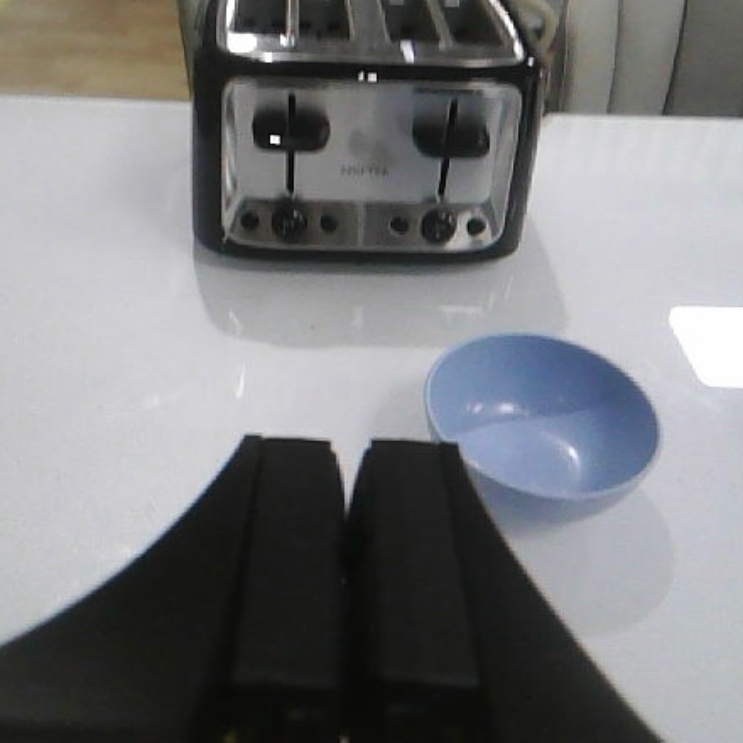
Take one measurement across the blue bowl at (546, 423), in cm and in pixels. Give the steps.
Physical span ≈ 13.3 cm
Edge pixels: (428, 382), (656, 450)
Span in the image = √((656 - 428)² + (450 - 382)²) = 238 px
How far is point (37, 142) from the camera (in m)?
0.81
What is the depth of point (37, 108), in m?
0.86
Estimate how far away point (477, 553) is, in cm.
9.0
